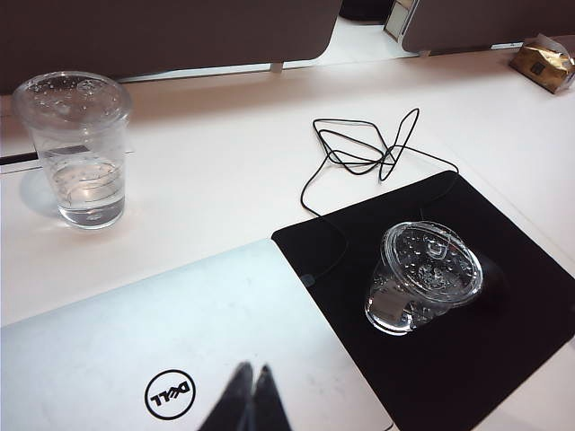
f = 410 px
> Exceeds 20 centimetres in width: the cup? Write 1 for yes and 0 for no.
0
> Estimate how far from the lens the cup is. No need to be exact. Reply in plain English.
Estimated at 37 centimetres.
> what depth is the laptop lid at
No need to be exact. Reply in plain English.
Somewhere near 36 centimetres.
